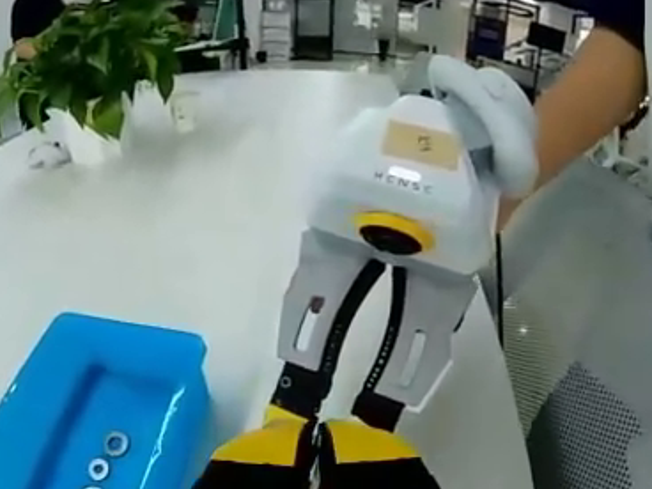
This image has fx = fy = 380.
Find a potted plant. Give the pixel, then the depth in centimeters. (93, 68), 45.2 centimeters
